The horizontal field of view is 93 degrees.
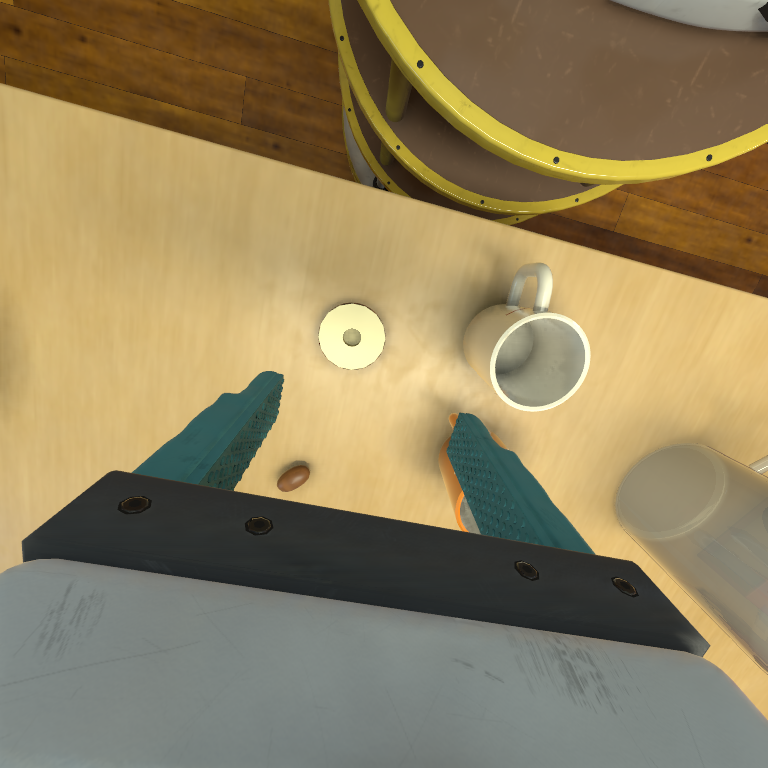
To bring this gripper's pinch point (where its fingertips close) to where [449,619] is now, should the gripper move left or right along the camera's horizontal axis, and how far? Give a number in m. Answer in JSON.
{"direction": "right", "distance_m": 0.018}

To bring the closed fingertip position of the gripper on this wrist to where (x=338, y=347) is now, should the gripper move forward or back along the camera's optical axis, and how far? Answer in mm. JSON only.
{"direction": "forward", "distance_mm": 167}

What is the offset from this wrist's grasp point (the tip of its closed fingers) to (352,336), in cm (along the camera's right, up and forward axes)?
(-2.3, 6.2, 17.3)

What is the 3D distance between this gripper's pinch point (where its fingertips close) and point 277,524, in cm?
12.1

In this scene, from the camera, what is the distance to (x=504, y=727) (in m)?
0.042

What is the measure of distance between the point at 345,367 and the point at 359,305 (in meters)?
0.062

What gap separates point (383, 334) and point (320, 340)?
2.39 inches

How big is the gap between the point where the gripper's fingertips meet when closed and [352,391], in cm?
19.2

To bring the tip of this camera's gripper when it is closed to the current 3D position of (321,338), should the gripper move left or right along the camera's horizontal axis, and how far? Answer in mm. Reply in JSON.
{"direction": "left", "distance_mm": 52}

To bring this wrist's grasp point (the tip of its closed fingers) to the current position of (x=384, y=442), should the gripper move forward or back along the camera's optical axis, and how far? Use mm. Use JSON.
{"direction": "forward", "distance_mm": 210}

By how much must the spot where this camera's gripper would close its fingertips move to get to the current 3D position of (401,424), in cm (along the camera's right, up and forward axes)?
(2.6, -2.8, 20.4)

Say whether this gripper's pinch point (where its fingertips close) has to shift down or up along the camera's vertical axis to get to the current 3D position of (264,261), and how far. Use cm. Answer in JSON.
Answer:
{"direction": "up", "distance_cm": 12.8}

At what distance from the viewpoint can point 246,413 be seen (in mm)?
128

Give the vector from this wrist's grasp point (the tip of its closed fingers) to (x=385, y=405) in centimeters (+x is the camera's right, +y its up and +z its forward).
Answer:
(0.9, -0.7, 19.7)

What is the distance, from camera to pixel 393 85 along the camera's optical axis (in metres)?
0.417

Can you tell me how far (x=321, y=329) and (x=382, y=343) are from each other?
60 millimetres

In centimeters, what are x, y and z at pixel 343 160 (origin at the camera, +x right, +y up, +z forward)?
(-12.4, 68.2, 111.1)

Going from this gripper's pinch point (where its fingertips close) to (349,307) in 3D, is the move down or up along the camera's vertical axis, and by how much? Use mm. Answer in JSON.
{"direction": "up", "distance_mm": 87}

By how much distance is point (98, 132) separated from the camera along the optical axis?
0.297m

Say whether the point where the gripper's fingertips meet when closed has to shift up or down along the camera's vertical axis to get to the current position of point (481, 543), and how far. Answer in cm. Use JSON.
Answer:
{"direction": "down", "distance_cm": 1.7}
